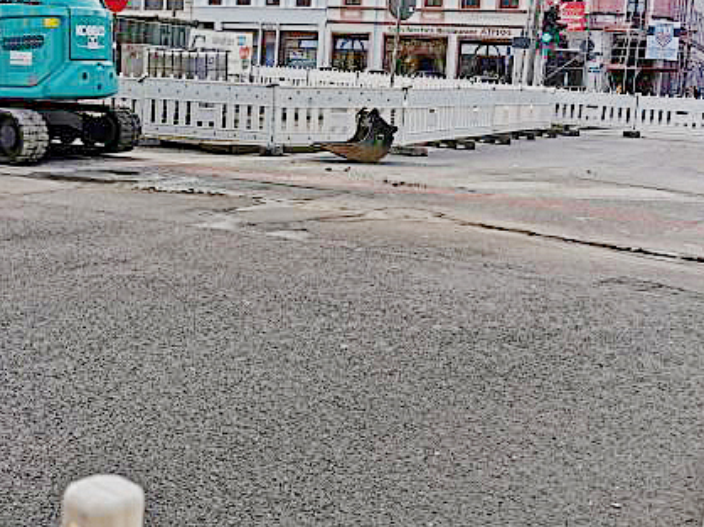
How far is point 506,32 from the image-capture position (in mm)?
51252

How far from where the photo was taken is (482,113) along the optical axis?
2428 centimetres

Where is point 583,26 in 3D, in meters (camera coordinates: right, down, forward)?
(10.80, -11.15, 50.35)

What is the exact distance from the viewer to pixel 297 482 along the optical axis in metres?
4.10

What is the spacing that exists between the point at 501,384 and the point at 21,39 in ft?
36.1

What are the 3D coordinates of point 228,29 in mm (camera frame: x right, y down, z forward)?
(-6763, -12852, 57140)

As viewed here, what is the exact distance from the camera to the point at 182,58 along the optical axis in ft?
94.5

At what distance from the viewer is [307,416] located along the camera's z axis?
4810 millimetres

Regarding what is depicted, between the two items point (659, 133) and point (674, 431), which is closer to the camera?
point (674, 431)

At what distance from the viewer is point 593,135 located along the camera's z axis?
103 feet

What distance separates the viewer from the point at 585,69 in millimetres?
50129

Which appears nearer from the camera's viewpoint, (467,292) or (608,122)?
(467,292)

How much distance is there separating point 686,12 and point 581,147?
38341mm

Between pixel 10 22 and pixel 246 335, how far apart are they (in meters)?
10.0

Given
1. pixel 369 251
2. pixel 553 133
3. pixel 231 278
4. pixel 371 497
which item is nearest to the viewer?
pixel 371 497

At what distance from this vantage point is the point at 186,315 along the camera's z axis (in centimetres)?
640

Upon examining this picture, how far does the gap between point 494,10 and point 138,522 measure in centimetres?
5238

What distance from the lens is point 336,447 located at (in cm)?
448

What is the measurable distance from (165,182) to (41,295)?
6.52 meters

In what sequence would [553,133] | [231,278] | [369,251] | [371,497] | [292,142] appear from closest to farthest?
[371,497]
[231,278]
[369,251]
[292,142]
[553,133]

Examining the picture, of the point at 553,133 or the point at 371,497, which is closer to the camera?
the point at 371,497

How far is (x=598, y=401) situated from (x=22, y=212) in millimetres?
6462

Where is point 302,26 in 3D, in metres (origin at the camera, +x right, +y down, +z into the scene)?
(-2.61, -12.61, 55.62)
